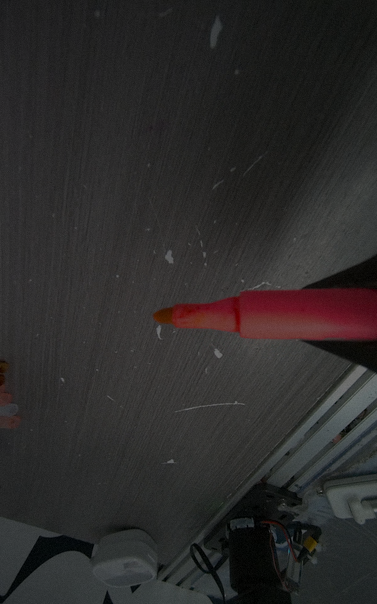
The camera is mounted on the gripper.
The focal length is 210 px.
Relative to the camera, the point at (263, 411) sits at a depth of 9.6 in.
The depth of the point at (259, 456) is 10.8 in.
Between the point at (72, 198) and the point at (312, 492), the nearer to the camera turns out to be the point at (72, 198).
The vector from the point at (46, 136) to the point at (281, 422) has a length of 13.4 in.
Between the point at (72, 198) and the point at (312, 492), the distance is 16.7 in.
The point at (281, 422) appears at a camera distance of 9.7 in.
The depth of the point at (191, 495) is 12.8 in.
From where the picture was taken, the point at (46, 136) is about 6.2 in away.
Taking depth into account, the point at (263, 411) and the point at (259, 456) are 3.2 in apart.
